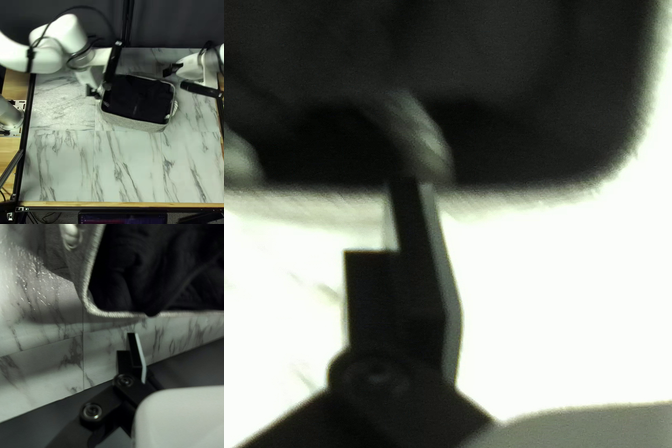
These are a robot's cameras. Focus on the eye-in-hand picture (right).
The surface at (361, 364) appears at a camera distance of 4 inches.
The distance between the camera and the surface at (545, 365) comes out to 16 inches.
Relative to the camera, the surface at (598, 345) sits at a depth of 16 inches.
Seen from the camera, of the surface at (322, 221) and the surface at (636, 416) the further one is the surface at (322, 221).
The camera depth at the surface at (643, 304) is 17 inches.
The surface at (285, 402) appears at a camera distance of 15 inches.
